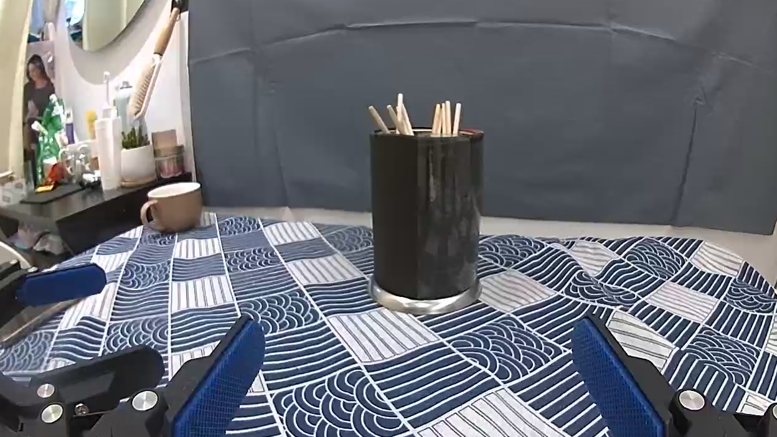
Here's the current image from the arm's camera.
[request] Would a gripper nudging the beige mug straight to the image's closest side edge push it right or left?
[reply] left
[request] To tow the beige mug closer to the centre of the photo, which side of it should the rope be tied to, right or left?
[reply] right
